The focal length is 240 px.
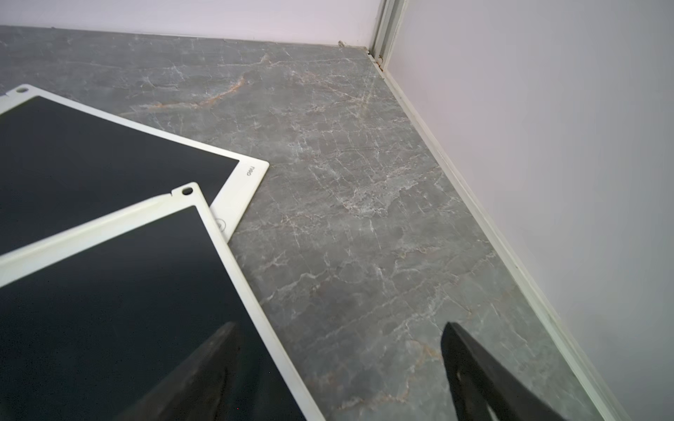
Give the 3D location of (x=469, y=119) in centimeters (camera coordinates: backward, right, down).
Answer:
(-30.5, 17.2, -10.6)

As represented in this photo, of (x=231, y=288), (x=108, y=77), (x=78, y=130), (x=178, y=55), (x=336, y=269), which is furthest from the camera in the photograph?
(x=178, y=55)

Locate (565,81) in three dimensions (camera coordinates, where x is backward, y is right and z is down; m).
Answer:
(-0.215, 0.209, -0.107)

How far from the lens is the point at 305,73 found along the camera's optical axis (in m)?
0.356

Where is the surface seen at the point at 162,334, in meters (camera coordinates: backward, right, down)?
(-0.150, -0.110, 0.075)

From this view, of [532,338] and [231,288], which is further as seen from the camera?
[532,338]

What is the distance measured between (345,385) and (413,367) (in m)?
0.051

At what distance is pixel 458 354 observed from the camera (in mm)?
83

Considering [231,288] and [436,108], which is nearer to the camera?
[231,288]

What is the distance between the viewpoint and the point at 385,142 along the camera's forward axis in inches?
11.82

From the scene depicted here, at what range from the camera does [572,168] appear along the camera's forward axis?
216mm

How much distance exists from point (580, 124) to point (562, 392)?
206 millimetres

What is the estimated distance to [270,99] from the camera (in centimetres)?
30.5

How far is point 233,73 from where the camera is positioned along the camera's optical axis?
1.055 feet

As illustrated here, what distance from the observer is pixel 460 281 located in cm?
21.3

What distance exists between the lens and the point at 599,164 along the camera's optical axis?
19.9 centimetres

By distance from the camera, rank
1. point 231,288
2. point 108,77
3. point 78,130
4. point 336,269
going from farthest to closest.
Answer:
point 108,77, point 78,130, point 336,269, point 231,288

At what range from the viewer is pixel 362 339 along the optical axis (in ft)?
0.563

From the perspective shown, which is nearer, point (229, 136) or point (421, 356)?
point (421, 356)

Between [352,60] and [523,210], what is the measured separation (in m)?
0.336

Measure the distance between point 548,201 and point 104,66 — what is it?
20.18 inches

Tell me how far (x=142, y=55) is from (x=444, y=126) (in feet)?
1.362

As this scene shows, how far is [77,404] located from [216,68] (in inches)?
13.24
